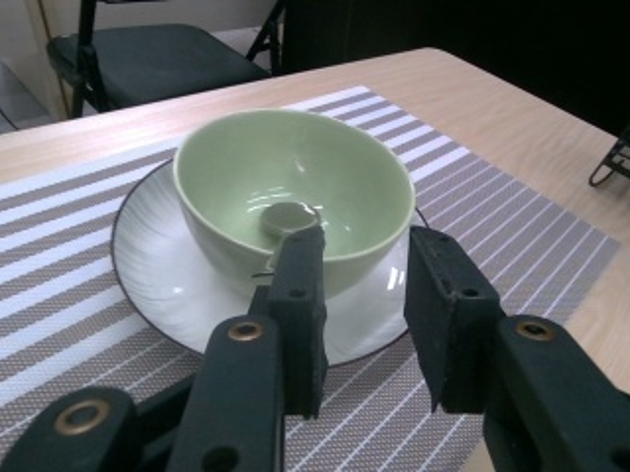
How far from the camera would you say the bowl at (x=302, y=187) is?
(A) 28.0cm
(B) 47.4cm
(A)
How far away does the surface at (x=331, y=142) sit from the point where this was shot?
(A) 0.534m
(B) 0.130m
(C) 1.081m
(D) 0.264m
(D)
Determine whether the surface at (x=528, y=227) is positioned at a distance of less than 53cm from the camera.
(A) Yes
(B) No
(A)
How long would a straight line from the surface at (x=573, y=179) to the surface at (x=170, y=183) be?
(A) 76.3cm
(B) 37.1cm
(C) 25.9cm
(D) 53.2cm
(B)
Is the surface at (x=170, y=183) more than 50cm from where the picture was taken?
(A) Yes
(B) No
(B)
